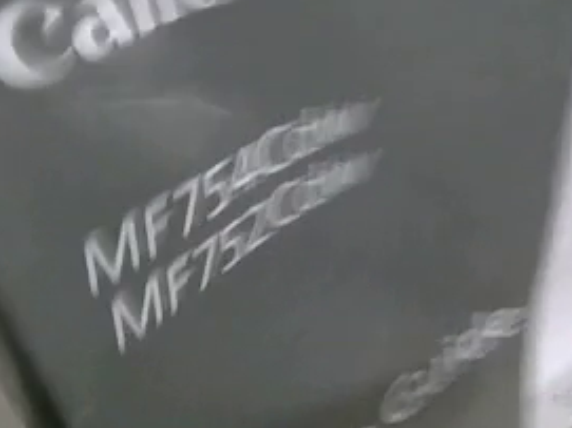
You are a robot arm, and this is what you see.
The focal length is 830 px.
(1) Give me the depth of the surface at x=13, y=108.
Options: 7.2cm | 5.1cm | 3.6cm
Solution: 7.2cm
(2) How far away does the surface at x=83, y=83 sit from the point where this was shot?
Options: 7.5cm | 4.0cm | 2.1cm | 1.1cm
Solution: 7.5cm
(3) Identify whichever of the surface at x=5, y=64 and the surface at x=184, y=424 lies farther from the camera.
Options: the surface at x=184, y=424 | the surface at x=5, y=64
Solution: the surface at x=184, y=424
(4) Estimate the real-world distance between the surface at x=184, y=424 and the surface at x=5, y=64.
Options: 4.2cm | 2.2cm | 8.1cm
Solution: 4.2cm
(5) What's the depth to the surface at x=150, y=224?
Options: 13.9cm | 8.3cm
Solution: 8.3cm
(6) What's the spatial distance between the surface at x=58, y=407 and the surface at x=150, y=224?
Options: 4.0cm | 2.0cm
Solution: 2.0cm
